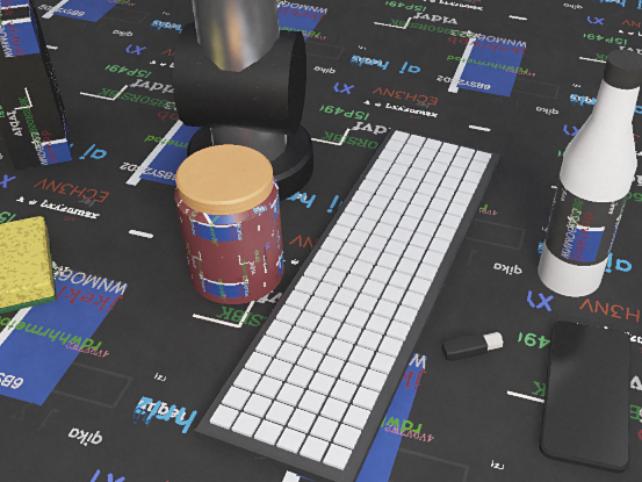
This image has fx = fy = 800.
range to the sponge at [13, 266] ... 742 mm
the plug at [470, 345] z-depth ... 675 mm
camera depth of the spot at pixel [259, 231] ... 680 mm
